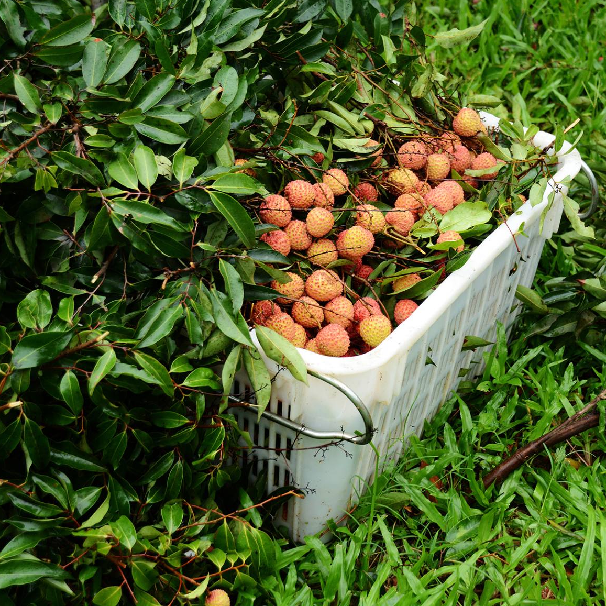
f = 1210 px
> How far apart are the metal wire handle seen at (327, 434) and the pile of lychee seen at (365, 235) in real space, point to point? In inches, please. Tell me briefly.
Roughly 8.3 in.
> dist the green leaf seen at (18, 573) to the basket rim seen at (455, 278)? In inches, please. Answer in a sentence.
It comes to 20.0 in.
